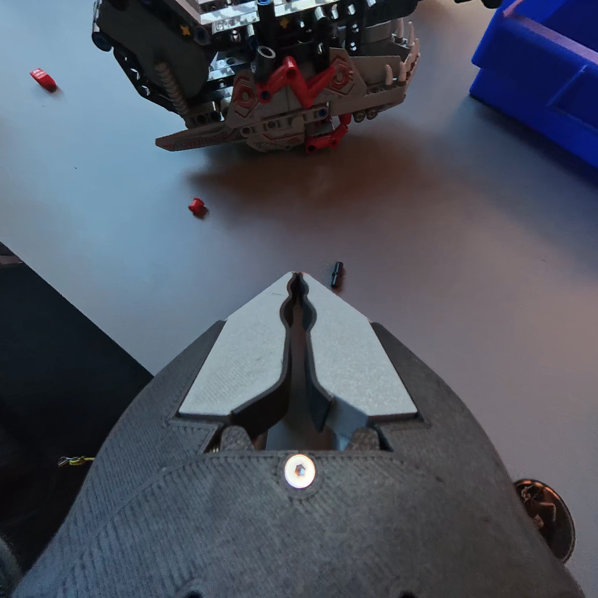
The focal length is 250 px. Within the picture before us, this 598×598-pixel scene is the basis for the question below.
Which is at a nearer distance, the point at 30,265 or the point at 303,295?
the point at 303,295

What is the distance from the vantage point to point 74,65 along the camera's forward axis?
0.202 metres

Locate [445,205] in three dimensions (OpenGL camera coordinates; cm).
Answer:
(10.3, 6.6, -17.6)

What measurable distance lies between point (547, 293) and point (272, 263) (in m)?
0.175

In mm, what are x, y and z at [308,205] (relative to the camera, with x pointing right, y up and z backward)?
(7, 64, -172)

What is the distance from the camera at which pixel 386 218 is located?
171mm

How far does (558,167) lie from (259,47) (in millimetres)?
229

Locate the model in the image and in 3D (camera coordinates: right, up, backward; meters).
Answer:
(259, 78), at (-0.019, 0.106, -0.120)

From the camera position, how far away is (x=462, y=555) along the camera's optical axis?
0.131ft

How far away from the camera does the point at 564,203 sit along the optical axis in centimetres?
18.1

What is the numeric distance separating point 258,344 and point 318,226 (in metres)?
0.108

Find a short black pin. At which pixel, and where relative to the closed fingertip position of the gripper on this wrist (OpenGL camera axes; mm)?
(336, 274), offset (23, 1, 0)

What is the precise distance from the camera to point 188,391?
6.9 centimetres

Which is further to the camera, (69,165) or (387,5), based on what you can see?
(69,165)

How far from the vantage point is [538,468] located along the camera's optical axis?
12.9cm

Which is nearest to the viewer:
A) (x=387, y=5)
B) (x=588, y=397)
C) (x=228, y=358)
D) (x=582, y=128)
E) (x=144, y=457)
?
(x=144, y=457)

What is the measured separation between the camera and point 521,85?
0.173 m

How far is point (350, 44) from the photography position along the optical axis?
0.479ft

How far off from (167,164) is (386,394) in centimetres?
20.0
